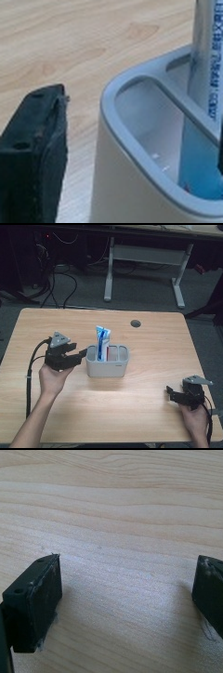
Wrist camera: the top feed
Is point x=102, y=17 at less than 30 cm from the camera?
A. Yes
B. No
B. No
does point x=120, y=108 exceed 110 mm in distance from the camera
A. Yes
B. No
A. Yes
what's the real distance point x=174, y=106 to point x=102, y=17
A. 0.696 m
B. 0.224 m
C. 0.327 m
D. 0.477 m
B. 0.224 m
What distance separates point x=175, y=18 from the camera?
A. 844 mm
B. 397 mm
B. 397 mm
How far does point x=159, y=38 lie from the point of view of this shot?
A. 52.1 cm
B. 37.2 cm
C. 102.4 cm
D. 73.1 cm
B. 37.2 cm
